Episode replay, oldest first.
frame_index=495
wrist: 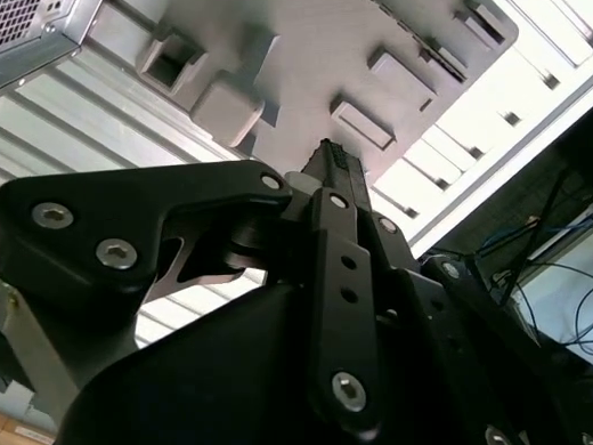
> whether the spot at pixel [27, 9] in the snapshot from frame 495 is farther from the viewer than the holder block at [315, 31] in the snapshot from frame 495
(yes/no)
no
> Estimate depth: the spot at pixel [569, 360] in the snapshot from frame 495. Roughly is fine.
1540 mm
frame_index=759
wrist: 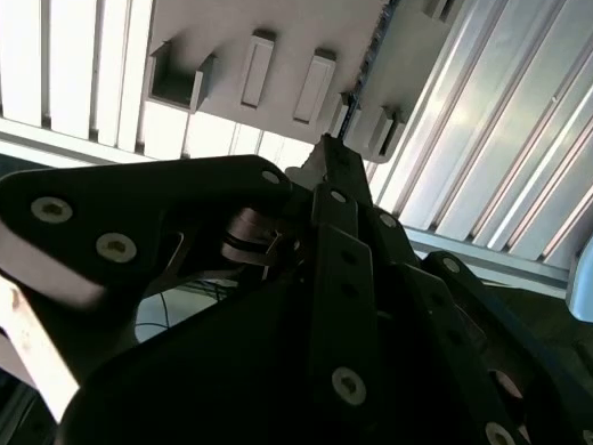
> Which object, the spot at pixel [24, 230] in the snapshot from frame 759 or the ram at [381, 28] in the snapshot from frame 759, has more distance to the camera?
the ram at [381, 28] in the snapshot from frame 759
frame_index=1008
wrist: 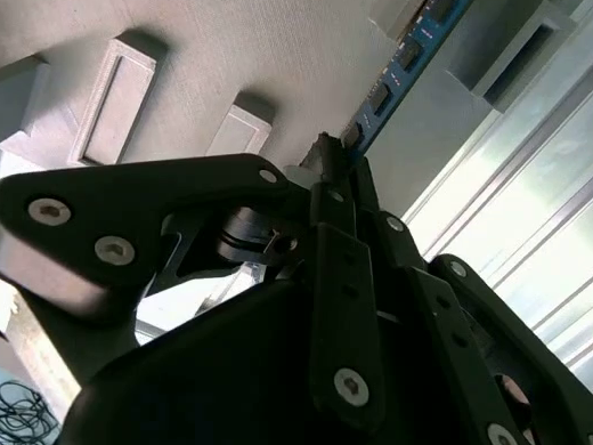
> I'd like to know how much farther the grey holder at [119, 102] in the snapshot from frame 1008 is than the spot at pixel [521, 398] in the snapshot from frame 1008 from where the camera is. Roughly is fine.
71 mm
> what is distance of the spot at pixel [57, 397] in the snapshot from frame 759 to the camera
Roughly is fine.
72 mm
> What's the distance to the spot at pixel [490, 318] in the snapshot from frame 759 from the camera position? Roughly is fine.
113 mm
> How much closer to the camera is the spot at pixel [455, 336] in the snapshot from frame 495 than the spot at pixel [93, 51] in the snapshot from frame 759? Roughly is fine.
254 mm
